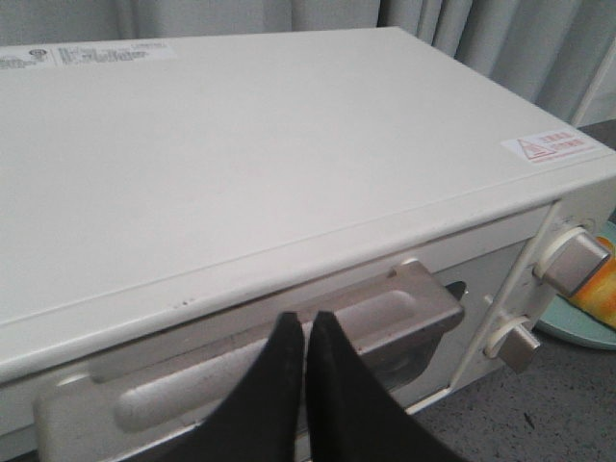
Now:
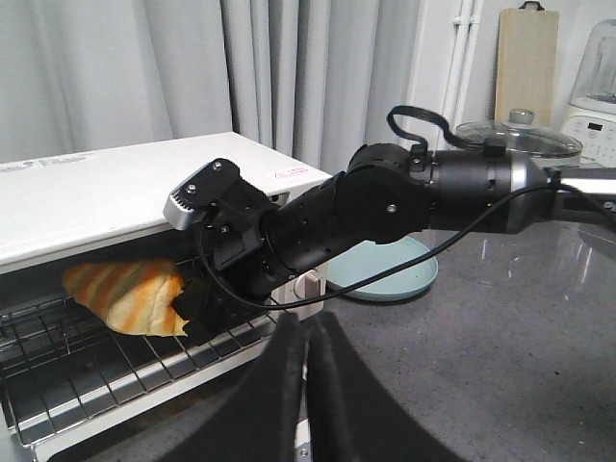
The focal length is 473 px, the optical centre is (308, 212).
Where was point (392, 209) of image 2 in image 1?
moved
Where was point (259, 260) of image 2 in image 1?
moved
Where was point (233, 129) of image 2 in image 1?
[379, 19]
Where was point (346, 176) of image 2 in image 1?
moved
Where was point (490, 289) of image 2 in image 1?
out of view
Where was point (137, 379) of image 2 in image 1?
out of view
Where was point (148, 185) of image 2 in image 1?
[268, 147]
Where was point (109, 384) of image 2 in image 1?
out of view
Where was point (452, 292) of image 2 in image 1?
out of view
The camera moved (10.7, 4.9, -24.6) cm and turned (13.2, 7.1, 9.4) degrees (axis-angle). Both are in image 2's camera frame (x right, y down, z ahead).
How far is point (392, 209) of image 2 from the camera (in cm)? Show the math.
Match in image 1: it moved, so can't triangulate
Depth by eye: about 30.5 cm
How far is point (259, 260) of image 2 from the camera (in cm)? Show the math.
Match in image 1: it moved, so can't triangulate
Depth by eye: about 35.9 cm
